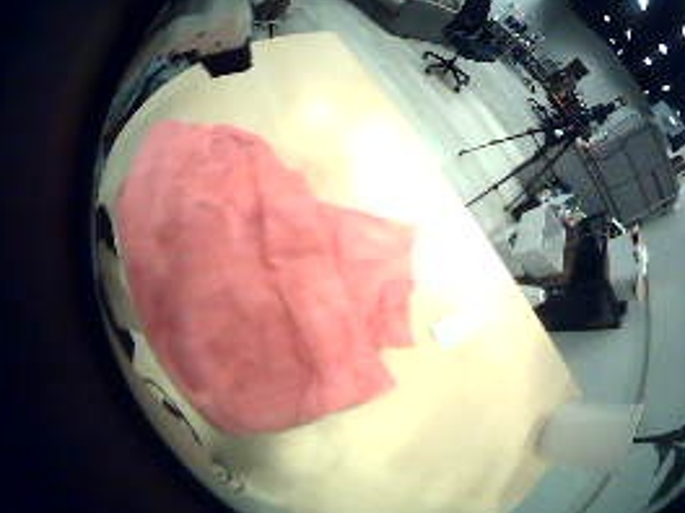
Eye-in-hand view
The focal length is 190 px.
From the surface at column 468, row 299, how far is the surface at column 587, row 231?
Approx. 154.4 cm
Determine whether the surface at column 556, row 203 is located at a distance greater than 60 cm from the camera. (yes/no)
Yes
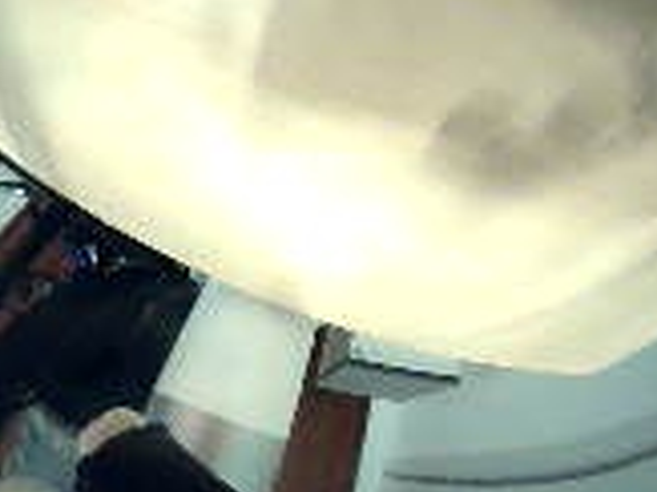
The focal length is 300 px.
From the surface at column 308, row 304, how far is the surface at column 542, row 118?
Approx. 15.7 cm
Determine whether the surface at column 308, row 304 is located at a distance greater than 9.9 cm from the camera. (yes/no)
Yes
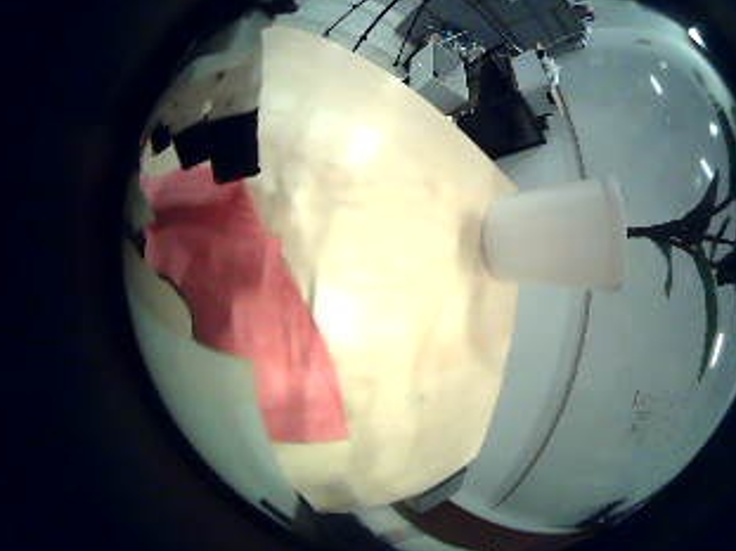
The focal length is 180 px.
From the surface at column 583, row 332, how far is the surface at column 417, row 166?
Approx. 86.4 cm
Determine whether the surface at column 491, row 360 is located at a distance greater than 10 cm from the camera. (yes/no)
Yes
